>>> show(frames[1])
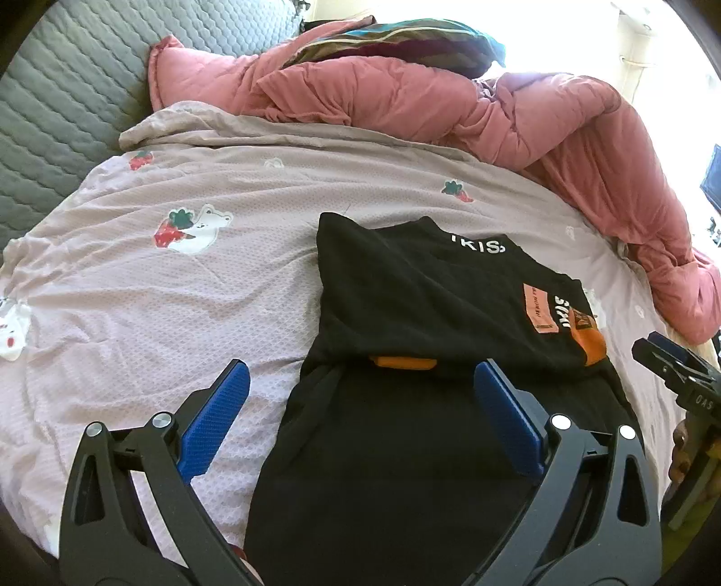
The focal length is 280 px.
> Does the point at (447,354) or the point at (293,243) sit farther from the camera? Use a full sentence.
Measured from the camera, the farther of the point at (447,354) and the point at (293,243) is the point at (293,243).
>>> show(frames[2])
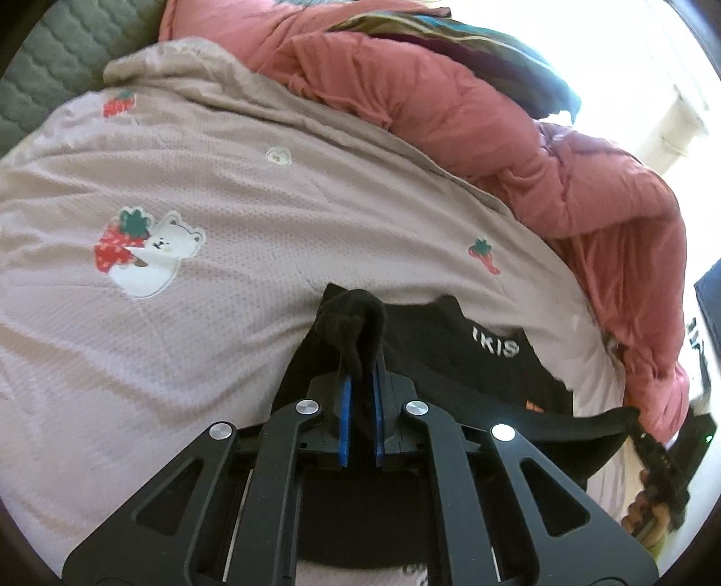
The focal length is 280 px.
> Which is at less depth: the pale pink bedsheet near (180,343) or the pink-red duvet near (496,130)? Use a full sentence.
Between the pale pink bedsheet near (180,343) and the pink-red duvet near (496,130), the one that comes first in depth is the pale pink bedsheet.
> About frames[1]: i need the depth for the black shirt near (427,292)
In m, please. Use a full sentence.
Looking through the camera, the black shirt near (427,292) is about 0.242 metres away.
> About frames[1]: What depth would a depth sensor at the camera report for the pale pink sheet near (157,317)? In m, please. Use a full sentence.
The distance from the camera to the pale pink sheet near (157,317) is 0.194 metres.
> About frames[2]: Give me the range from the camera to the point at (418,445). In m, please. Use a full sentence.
The estimated depth of the point at (418,445) from the camera is 0.066 metres.
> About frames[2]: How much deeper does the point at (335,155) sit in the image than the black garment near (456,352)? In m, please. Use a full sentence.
The front-to-back separation from the black garment near (456,352) back to the point at (335,155) is 0.080 metres.
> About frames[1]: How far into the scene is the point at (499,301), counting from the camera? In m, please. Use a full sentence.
From where the picture was taken, the point at (499,301) is about 0.279 metres away.
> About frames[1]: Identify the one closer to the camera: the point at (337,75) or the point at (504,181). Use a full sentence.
Of the point at (337,75) and the point at (504,181), nearest the camera position is the point at (337,75).
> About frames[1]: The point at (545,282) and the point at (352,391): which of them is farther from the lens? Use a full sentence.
Out of the point at (545,282) and the point at (352,391), the one further from the camera is the point at (545,282).
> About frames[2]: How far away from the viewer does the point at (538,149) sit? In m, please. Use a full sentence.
The camera sees the point at (538,149) at a depth of 0.384 metres.
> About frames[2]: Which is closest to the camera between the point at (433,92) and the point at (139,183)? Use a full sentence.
Of the two, the point at (433,92) and the point at (139,183), the one nearest the camera is the point at (139,183).
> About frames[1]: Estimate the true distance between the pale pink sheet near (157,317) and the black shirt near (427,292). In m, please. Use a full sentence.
The direct distance between the pale pink sheet near (157,317) and the black shirt near (427,292) works out to 0.242 metres.
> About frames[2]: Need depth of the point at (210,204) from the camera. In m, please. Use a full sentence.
Relative to the camera, the point at (210,204) sits at a depth of 0.211 metres.
